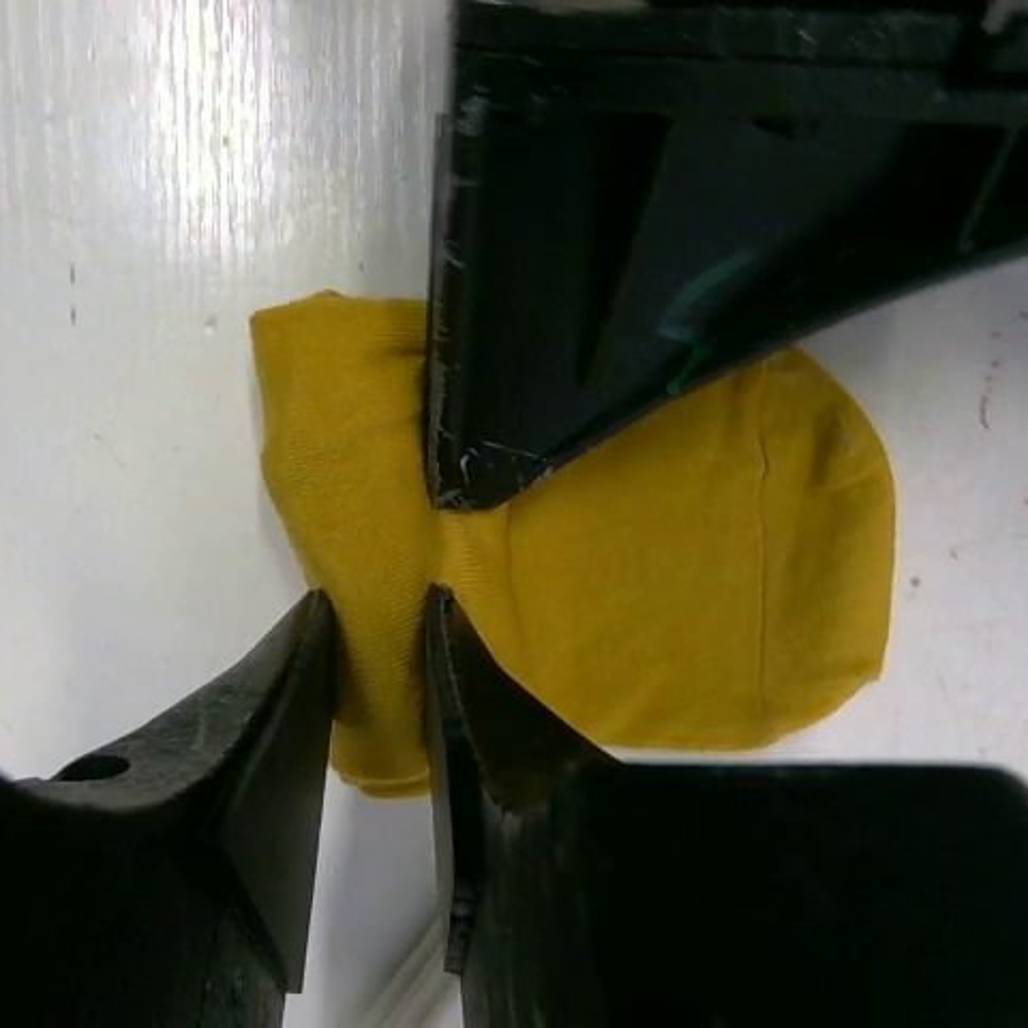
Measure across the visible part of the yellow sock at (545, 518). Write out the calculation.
Real span: about 11.5 cm
Opposite edges: (296, 554), (892, 470)
Apparent span = sqrt((892 - 296)^2 + (554 - 470)^2) = 602 px
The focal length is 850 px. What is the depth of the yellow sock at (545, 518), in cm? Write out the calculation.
Depth = focal length * real span / apparent span = 850 * 11.5 / 602 = 16.2 cm
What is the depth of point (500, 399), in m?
0.128
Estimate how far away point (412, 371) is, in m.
0.148
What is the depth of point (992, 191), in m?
0.096
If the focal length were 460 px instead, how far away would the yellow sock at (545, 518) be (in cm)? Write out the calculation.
Depth = focal length * real span / apparent span = 460 * 11.5 / 602 = 8.8 cm
